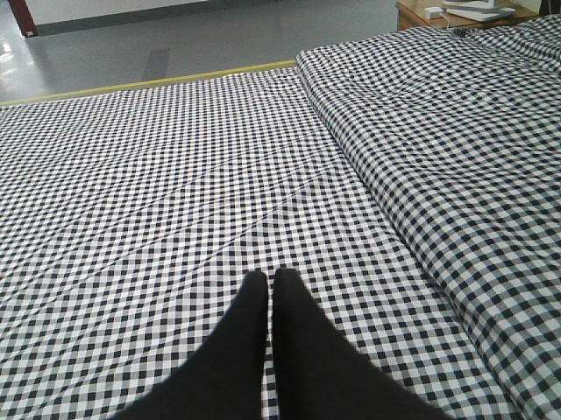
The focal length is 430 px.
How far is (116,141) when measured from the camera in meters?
1.14

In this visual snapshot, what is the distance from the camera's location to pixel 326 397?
0.204ft

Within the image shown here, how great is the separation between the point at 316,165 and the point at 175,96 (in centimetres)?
61.3

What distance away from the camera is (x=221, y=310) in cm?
63.6

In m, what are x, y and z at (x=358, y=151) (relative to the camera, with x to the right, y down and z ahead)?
(0.178, -0.080, 0.876)

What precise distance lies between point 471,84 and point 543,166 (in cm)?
34.6

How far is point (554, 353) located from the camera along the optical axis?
1.484 feet

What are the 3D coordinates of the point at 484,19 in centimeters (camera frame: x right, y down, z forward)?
(75.8, -61.1, 155.3)

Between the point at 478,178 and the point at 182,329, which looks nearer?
the point at 182,329

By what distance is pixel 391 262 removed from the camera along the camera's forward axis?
2.222 feet

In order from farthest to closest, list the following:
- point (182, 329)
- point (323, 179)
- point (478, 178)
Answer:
point (323, 179), point (478, 178), point (182, 329)

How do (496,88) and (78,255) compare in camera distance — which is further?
(496,88)

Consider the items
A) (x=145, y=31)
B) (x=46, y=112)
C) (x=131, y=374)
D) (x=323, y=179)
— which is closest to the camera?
(x=131, y=374)

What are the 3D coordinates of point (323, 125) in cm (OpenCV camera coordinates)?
(13.0, -16.4, 107.6)

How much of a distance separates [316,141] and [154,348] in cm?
59.9

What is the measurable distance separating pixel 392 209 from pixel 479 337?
256mm

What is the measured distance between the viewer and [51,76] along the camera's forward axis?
10.387 feet

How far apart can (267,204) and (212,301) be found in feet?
0.81

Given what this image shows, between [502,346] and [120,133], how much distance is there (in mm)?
1009

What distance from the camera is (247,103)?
4.056 feet

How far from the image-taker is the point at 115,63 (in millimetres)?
3229

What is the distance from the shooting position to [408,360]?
54.5cm

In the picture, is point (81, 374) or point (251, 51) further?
point (251, 51)
